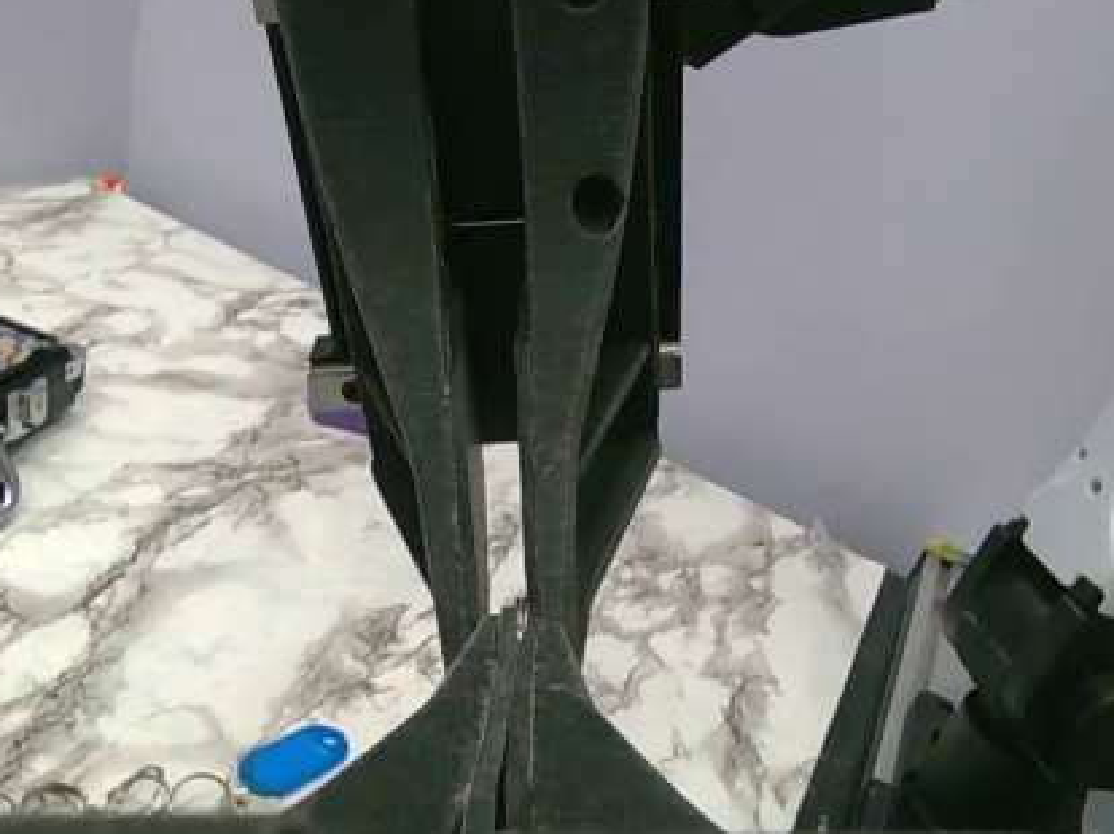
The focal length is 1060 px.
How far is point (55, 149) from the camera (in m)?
0.85
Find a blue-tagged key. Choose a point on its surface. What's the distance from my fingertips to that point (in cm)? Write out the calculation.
Where the fingertips would meet: at (521, 648), depth ≈ 14.9 cm
Blue-tagged key: at (286, 765), depth ≈ 39.7 cm
Ahead = object depth - fingertip depth = 39.7 - 14.9 = 24.8 cm
Right of the fingertips ≈ -10.0 cm
Down from the fingertips ≈ 7.6 cm
Straight-line distance = √(ahead² + right² + down²) = √(24.8² + (-10.0)² + 7.6²) = 27.8 cm
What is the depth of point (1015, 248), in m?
0.67
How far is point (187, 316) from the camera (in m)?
0.71
